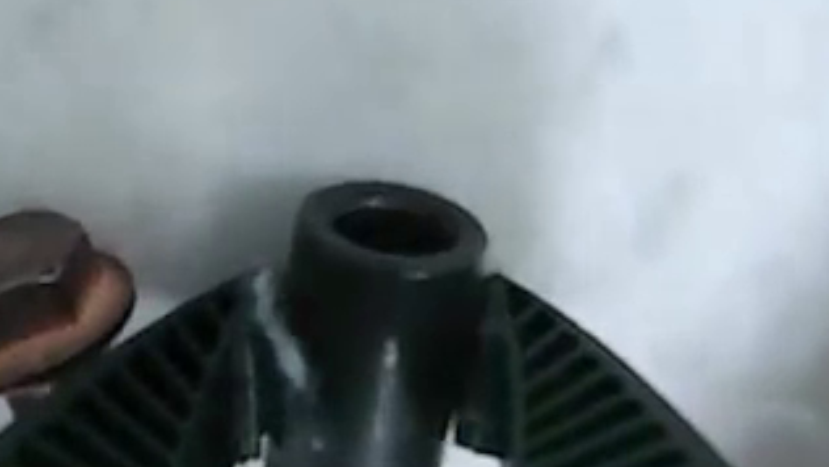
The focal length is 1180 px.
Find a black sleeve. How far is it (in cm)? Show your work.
Position in the image: (371, 402)
Opposite edges: (264, 344), (465, 402)
Size in pixels = sqrt((465 - 264)^2 + (402 - 344)^2) = 209 px
Actual size: about 1.9 cm
Distance from the camera = focal length * actual size / size in pixels = 1180 * 1.9 / 209 = 10.7 cm
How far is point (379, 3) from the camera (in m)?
0.105
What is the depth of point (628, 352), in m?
0.118
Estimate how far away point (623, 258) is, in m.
0.114
